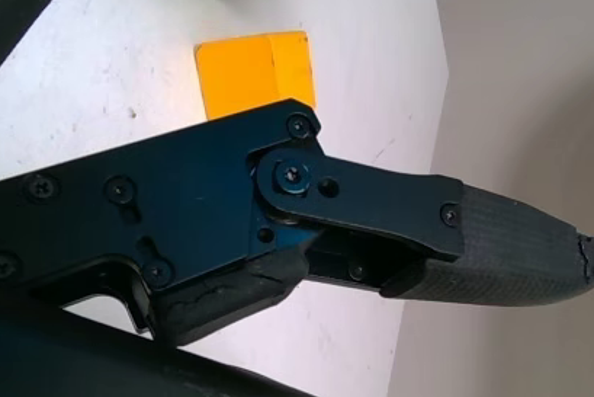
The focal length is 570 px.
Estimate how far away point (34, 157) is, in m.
0.191
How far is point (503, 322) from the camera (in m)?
0.590
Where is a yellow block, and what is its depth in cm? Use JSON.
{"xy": [251, 71], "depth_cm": 26.2}
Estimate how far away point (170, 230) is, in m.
0.081
